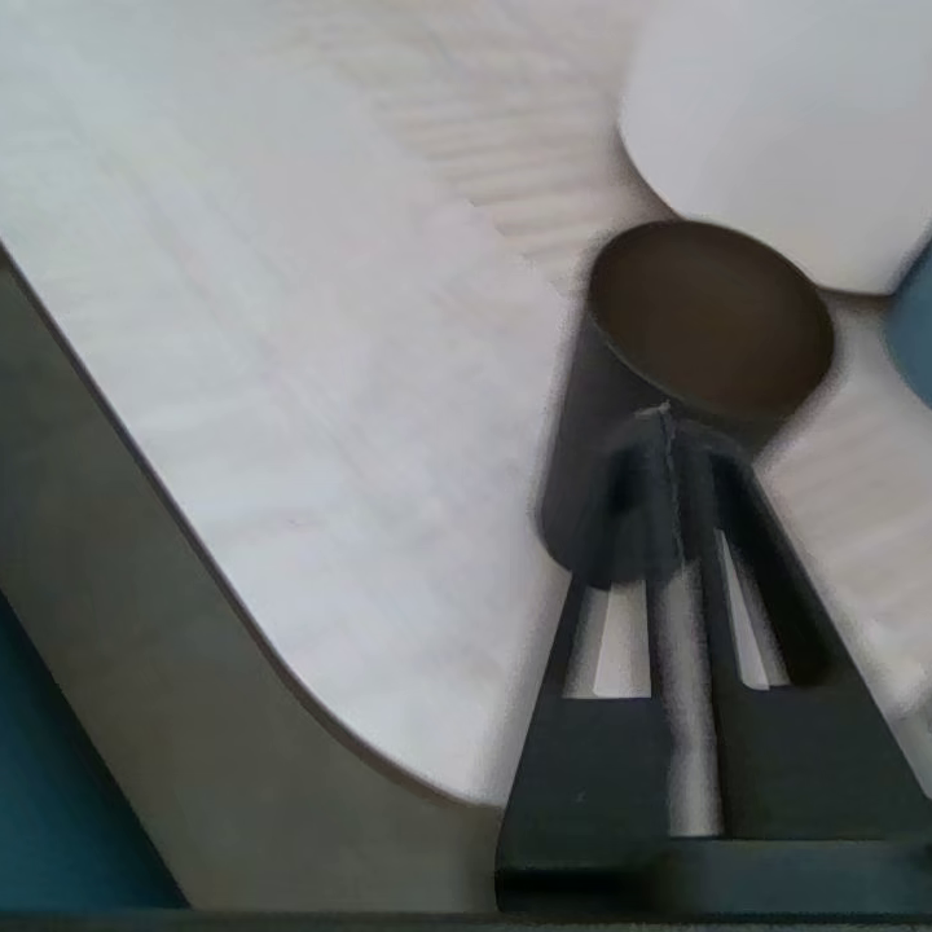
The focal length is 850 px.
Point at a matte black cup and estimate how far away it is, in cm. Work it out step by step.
Position in the image: (706, 332)
Edges: (566, 382), (776, 433)
Span in the image = √((776 − 566)² + (433 − 382)²) = 216 px
Actual span ≈ 6.5 cm
Depth = focal length × actual span ÷ span in the image = 850 × 6.5 ÷ 216 = 25.6 cm
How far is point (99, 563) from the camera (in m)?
1.17
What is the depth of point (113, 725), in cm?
105.7
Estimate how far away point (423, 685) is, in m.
0.29
